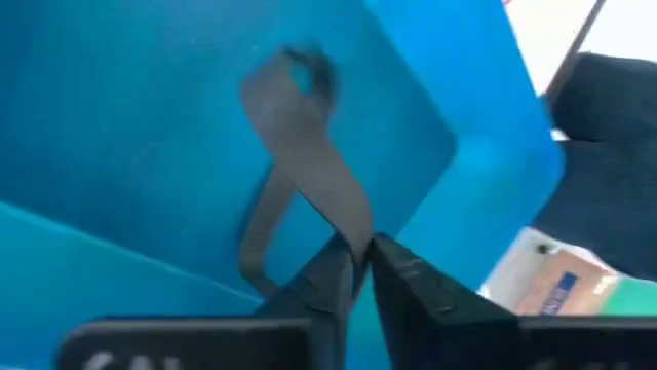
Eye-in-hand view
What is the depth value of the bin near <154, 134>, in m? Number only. 0.137
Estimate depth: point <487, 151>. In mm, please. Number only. 228
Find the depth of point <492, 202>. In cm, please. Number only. 21.2
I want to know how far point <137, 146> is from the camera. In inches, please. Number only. 5.3
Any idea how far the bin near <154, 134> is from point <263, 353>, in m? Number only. 0.127
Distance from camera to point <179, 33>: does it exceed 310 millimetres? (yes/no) No.
